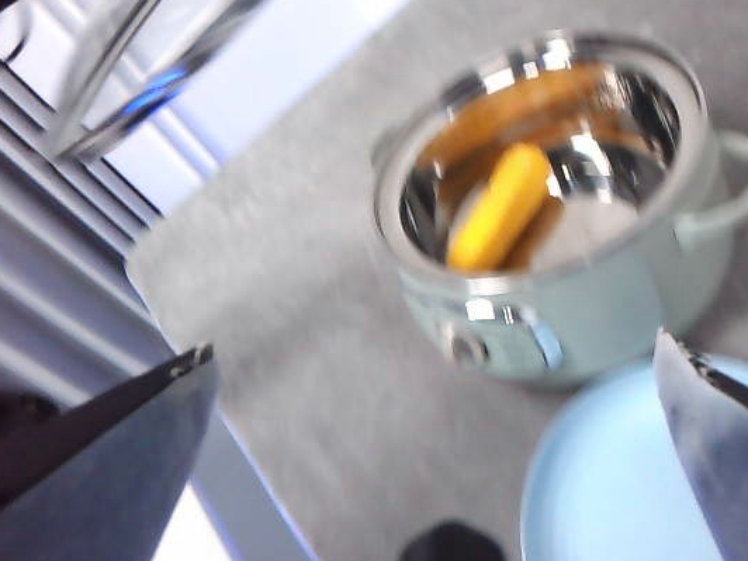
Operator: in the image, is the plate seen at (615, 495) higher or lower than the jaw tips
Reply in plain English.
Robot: The plate seen at (615, 495) is lower in the image.
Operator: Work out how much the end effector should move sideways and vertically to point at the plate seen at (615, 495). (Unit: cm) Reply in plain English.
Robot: The planar move that aligns the end effector with the plate seen at (615, 495) is 10.8 centimetres to the right and 22.0 centimetres down.
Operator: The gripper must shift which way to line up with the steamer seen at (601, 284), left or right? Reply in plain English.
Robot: Relative to my fingers, the steamer seen at (601, 284) is on my right.
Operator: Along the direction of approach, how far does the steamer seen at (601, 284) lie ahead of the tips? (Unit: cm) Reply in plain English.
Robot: Along the tool axis, the steamer seen at (601, 284) sits beyond the tool tip by 21.9 centimetres.
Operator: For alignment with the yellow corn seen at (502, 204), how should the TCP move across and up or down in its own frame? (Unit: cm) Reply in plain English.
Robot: To line the gripper up with the yellow corn seen at (502, 204) in its own frame, it should move 4.7 centimetres to the right and 7.9 centimetres down.
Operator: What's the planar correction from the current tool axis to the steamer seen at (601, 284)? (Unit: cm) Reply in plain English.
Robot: Aligning the claw with the steamer seen at (601, 284) in the gripper's frame takes 9.3 centimetres to the right and 8.7 centimetres down.
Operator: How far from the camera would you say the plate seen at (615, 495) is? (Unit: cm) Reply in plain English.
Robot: The camera is separated from the plate seen at (615, 495) by 39.6 centimetres.
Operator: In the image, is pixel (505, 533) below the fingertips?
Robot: Yes.
